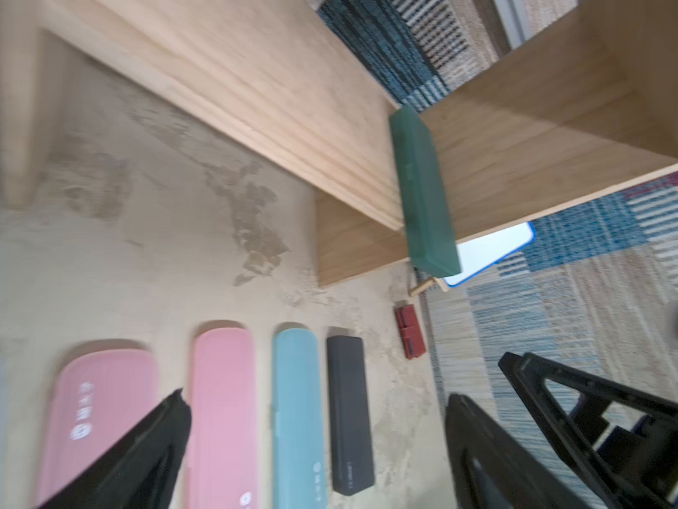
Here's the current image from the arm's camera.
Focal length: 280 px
[request] Estimate how far the dark green case located at (428, 223) sits to the left or right of the gripper tips. [inches]
[reply] Right 4.3 in
[request] Would the gripper still be short of the dark green case located at (428, 223) after advancing 11 in in the direction it points? (yes/no)
[reply] No
